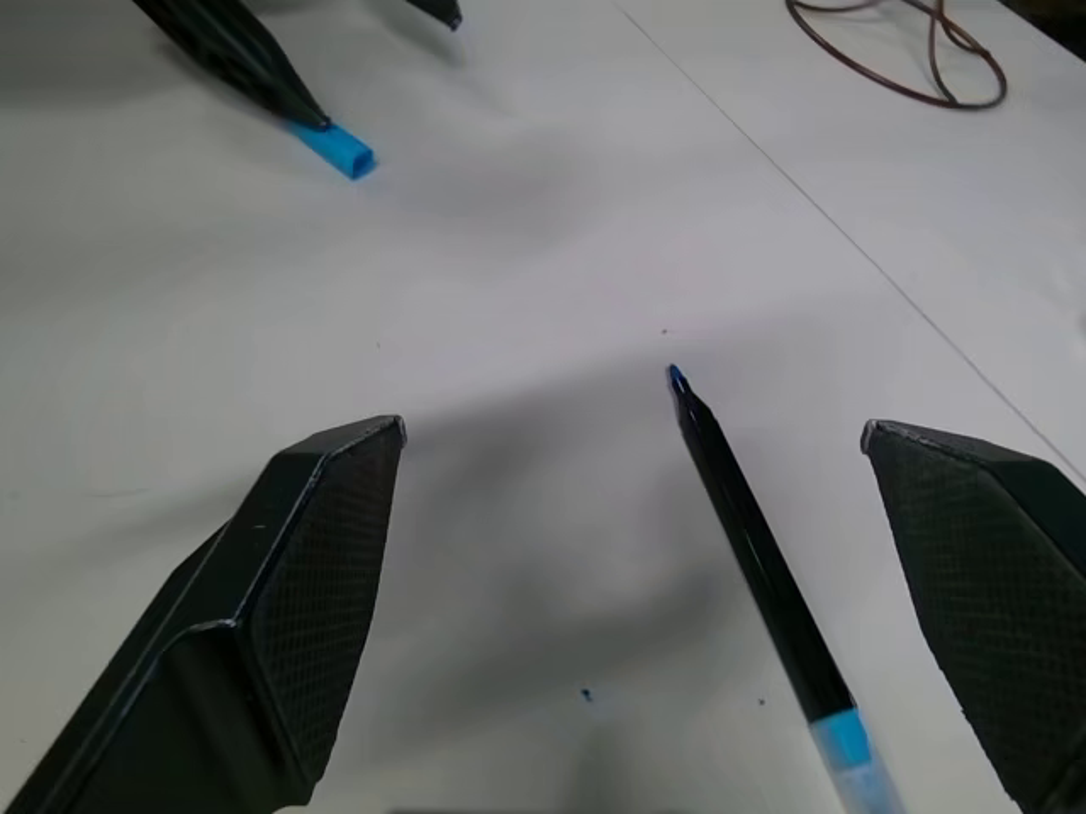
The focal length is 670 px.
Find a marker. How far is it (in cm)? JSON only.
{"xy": [755, 550], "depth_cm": 18.8}
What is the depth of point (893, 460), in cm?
9.5
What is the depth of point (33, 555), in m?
0.145
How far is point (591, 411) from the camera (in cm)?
21.1
